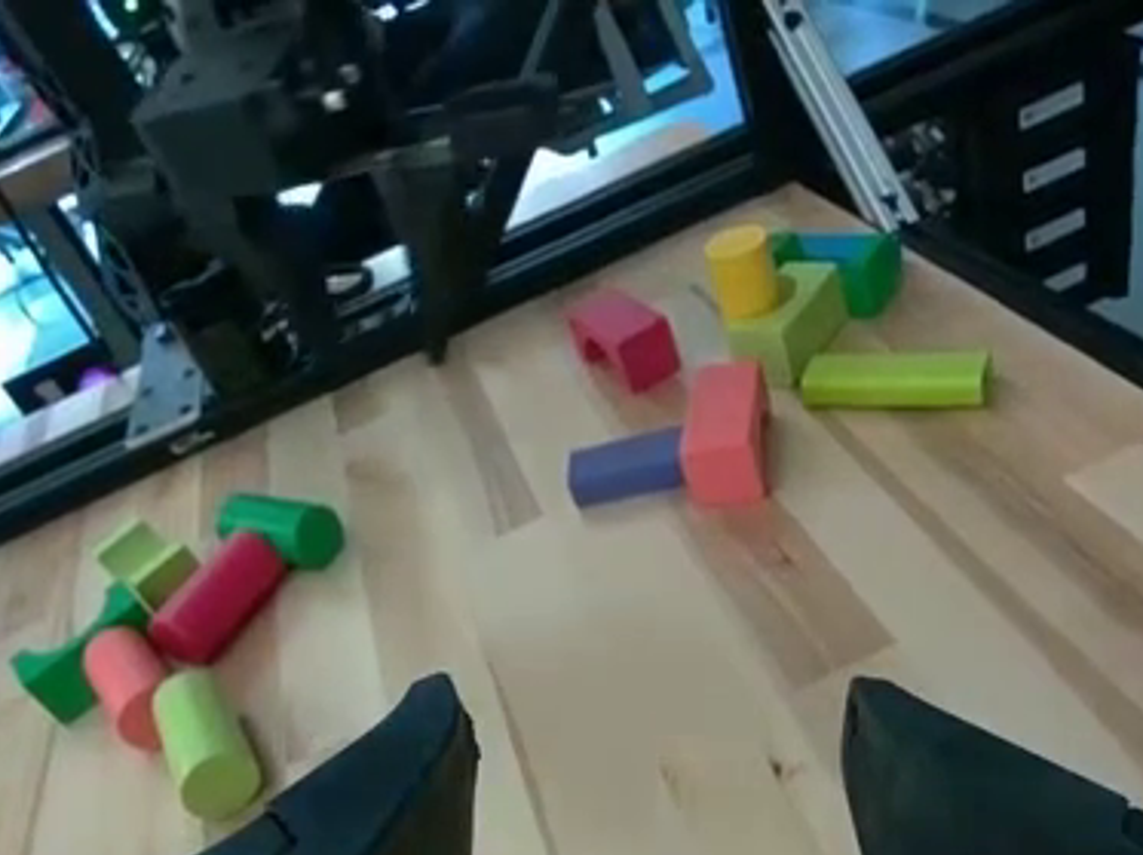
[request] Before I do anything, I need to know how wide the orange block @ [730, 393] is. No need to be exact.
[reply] 3 centimetres
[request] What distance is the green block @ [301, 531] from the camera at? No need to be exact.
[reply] 46 centimetres
